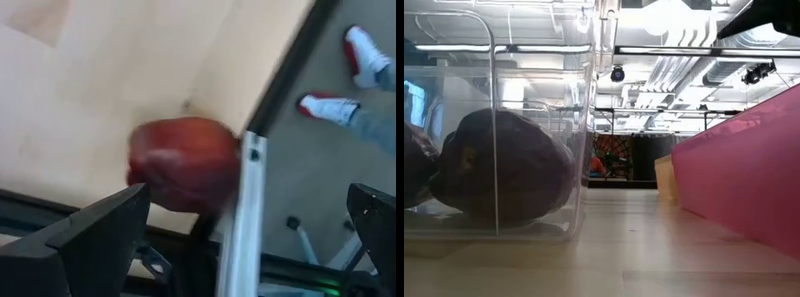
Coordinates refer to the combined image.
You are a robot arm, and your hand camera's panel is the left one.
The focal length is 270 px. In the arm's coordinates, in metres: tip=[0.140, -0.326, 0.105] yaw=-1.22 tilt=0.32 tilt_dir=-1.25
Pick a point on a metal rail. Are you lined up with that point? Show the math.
Metal rail: pixel (245, 215)
Where the gripper would land: (214, 151)
Offset right in the image ≈ 0.021 m
Offset up in the image ≈ -0.051 m
Image right, in the arm's axes = (cos(yaw), sin(yaw)) = (cos(-1.22), sin(-1.22)) = (0.344, -0.939)
Image up, in the arm's axes = (-sin(yaw), cos(yaw)) = (0.939, 0.344)
Move = offset right · image right + offset up · image up = 0.021 · (0.344, -0.939) + (-0.051) · (0.939, 0.344) = (-0.041, -0.037) m
New position = tip + move = (0.140, -0.326) + (-0.041, -0.037) = (0.099, -0.363) m
Distance to move = √((-0.041)² + (-0.037)²) = 0.055 m
Lined up (within 0.02 m)? 0.055 ≥ 0.02, so no
